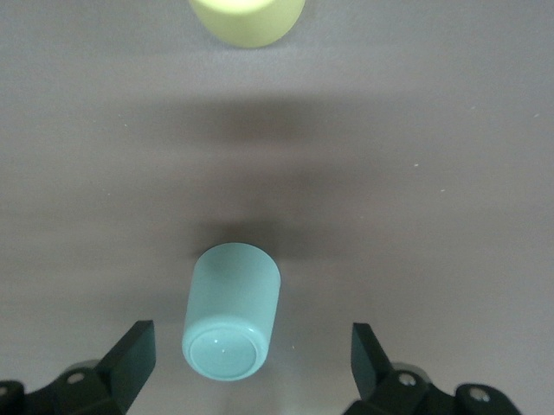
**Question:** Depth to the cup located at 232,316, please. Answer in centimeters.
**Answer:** 21.2 cm.

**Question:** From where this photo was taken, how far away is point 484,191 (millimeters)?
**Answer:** 263 mm.

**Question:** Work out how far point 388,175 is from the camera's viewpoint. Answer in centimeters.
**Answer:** 25.6 cm.

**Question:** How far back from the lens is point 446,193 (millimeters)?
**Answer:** 263 mm.

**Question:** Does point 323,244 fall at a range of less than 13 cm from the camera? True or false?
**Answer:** False.

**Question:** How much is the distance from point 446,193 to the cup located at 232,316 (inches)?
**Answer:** 7.4 in.

